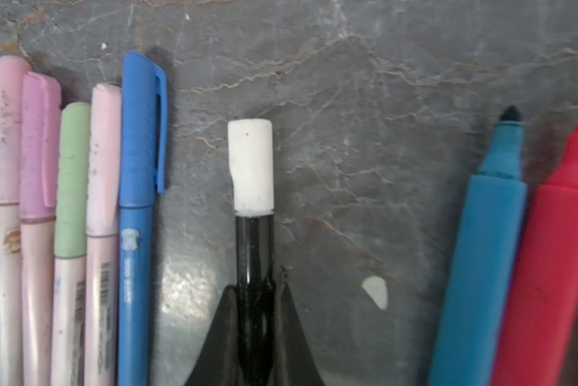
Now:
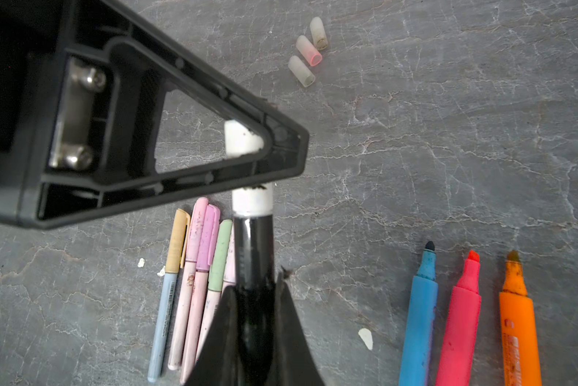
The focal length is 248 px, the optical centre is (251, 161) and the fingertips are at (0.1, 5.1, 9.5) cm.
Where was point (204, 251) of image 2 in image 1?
[33, 180]
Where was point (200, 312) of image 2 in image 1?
[46, 302]
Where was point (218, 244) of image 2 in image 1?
[63, 160]
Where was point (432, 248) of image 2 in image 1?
[517, 119]
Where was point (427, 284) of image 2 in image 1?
[504, 188]
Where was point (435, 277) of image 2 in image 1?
[521, 173]
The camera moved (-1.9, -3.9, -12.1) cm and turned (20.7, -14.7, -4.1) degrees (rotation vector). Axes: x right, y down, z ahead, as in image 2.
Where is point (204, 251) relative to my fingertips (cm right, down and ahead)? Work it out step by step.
In image 1: (33, 180)
Lens distortion: small
Corrected for the turn = (33, 180) rotated by (-20.7, 14.7, 4.1) degrees = (112, 253)
Parallax in x = 112 - 204 = -92 px
Pixels from centre = 112 - 251 = -139 px
Depth = (focal length · move right - pixels from centre · move ahead) / parallax = (248 · (-1.9) - (-139) · (-12.1)) / (-92) = (-471.2 - 1681.9) / (-92) = -2153.1 / (-92) = 23.4 cm
Right of the camera ≈ -4.4 cm
Down from the camera ≈ 8.0 cm
Offset = (right, down, depth) - fingertips = (-4.4, 8.0, 23.4) - (0.1, 5.1, 9.5) = (-4.5, 2.9, 13.9) cm
Is that point where the fingertips would close? no
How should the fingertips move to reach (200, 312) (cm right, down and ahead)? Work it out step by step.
In image 1: (46, 302)
Lens distortion: small
Corrected for the turn = (46, 302) rotated by (-20.7, 14.7, 4.1) degrees = (83, 394)
Parallax in x = 83 - 200 = -117 px
Pixels from centre = 83 - 251 = -168 px
Depth = (focal length · move right - pixels from centre · move ahead) / parallax = (248 · (-1.9) - (-168) · (-12.1)) / (-117) = (-471.2 - 2032.8) / (-117) = -2504 / (-117) = 21.4 cm
Right of the camera ≈ -4.4 cm
Down from the camera ≈ 12.2 cm
Offset = (right, down, depth) - fingertips = (-4.4, 12.2, 21.4) - (0.1, 5.1, 9.5) = (-4.5, 7.1, 11.9) cm
Is that point where the fingertips would close? no
